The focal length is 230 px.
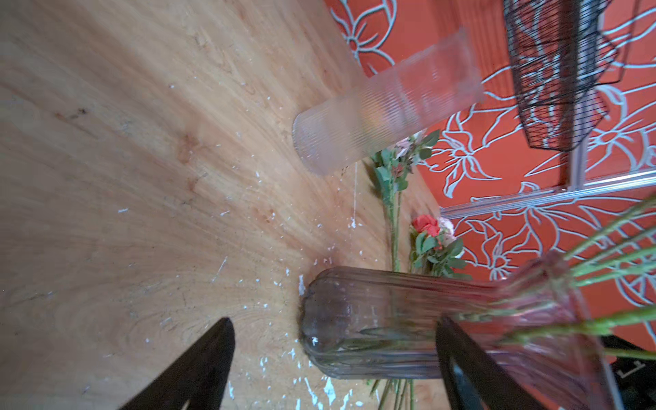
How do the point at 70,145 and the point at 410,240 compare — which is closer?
the point at 70,145

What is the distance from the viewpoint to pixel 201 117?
0.660 feet

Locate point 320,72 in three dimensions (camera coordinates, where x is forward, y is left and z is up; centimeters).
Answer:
(38.1, 2.2, 19.3)

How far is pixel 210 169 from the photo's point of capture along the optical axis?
197 mm

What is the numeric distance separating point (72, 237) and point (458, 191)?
3.071ft

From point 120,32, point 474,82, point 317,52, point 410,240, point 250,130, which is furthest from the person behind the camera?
point 410,240

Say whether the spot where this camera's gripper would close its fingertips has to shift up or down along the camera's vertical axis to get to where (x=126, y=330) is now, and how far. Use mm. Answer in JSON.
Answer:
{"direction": "down", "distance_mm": 23}

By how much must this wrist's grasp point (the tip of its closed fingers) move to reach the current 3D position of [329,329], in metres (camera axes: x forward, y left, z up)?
(0.121, 0.002, -0.064)

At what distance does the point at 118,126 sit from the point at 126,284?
0.096 meters

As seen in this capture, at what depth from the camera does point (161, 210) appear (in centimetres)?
16.3

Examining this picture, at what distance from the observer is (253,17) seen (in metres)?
0.279

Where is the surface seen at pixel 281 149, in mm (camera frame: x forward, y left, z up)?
(270, 61, 53)

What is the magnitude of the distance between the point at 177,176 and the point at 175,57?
0.098 m

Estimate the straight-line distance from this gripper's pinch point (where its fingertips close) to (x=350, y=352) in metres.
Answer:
0.131

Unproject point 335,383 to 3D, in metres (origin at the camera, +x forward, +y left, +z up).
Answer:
(0.259, -0.002, -0.197)

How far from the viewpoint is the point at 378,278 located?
224 mm

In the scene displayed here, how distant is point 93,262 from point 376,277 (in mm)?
207

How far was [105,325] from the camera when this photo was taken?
0.424 feet

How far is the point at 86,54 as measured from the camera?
0.148 metres

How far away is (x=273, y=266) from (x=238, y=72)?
193 mm

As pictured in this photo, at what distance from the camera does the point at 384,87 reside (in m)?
0.235

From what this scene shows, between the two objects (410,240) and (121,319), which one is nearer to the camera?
(121,319)

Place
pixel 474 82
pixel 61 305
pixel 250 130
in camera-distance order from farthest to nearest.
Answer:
pixel 250 130 > pixel 474 82 > pixel 61 305

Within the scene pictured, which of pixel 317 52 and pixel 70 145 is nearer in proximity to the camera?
pixel 70 145

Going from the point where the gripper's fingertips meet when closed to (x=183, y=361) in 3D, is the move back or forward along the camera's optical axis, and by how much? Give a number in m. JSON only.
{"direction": "back", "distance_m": 0.026}

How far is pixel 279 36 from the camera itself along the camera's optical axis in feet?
1.028

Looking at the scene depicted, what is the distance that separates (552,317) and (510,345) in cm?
2.9
